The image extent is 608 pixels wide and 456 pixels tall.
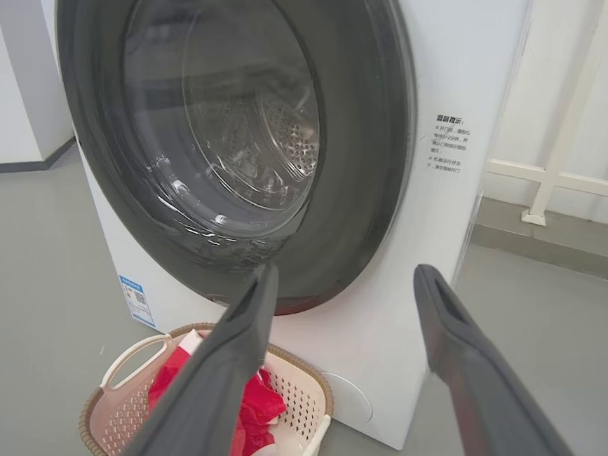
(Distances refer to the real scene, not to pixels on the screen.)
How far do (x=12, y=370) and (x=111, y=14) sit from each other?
658mm

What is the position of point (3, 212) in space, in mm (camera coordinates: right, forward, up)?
(-1051, 1269, 54)

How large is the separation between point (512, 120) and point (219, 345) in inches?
50.01

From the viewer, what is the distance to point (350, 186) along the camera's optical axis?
0.320m

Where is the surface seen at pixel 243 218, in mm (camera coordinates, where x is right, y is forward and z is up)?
(-86, 503, 13)

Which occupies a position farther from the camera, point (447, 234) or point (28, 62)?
point (28, 62)

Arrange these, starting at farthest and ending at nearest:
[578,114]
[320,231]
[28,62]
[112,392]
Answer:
[28,62]
[578,114]
[112,392]
[320,231]

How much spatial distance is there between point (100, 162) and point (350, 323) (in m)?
0.417

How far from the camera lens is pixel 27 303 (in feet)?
2.756

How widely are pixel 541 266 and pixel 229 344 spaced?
46.30 inches

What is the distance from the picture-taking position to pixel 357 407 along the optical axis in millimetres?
495

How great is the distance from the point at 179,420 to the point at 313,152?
0.347m

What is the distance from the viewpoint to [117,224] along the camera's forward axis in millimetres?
628

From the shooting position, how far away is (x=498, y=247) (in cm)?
106.0

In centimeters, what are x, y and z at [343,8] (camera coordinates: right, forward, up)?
(2.9, 26.0, 16.3)

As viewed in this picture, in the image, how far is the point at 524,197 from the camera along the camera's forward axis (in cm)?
114.9

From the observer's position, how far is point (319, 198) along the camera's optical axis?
1.173 ft

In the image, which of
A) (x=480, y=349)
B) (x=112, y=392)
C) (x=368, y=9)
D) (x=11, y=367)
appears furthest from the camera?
(x=11, y=367)

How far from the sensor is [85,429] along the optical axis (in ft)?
1.369

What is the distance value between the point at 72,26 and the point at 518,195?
4.136ft

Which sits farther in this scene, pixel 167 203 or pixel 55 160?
pixel 55 160

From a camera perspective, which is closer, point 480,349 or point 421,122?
point 480,349

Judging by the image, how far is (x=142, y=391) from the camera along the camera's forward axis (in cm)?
51.9
